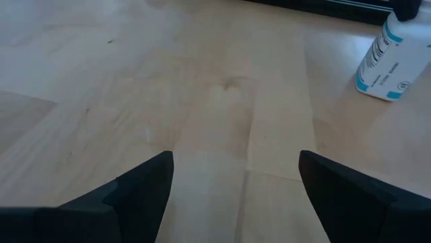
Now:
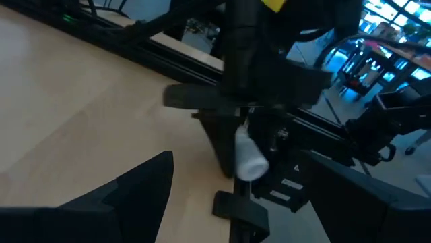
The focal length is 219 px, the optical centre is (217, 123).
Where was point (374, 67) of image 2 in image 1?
out of view
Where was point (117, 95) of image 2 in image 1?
[312, 42]
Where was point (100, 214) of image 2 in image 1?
on the gripper
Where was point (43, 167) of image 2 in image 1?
[331, 111]
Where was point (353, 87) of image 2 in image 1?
out of view
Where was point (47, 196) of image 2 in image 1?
[358, 133]
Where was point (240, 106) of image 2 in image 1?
moved
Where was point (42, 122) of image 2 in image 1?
[289, 74]
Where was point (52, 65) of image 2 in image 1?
[242, 26]
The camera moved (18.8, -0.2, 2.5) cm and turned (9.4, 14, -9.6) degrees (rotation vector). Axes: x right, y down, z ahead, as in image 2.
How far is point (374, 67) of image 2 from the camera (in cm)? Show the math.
Same point in image 1: out of view, so can't triangulate
Estimated depth ≈ 313.1 cm
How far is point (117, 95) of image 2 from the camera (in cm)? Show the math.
Same point in image 1: (312, 42)
Lens distortion: small
Corrected for the turn = (312, 42) rotated by (-9.4, -14, 9.6) degrees = (259, 96)
Disparity in x = 259 − 117 = 142 px
Pixels from centre = 259 − 217 = 42 px
Depth = (focal length × move right − pixels from centre × move ahead) ÷ disparity = (219 × 18.8 − 42 × 2.5) ÷ 142 = (4117.2 − 105) ÷ 142 = 4012.2 ÷ 142 = 28.3 cm
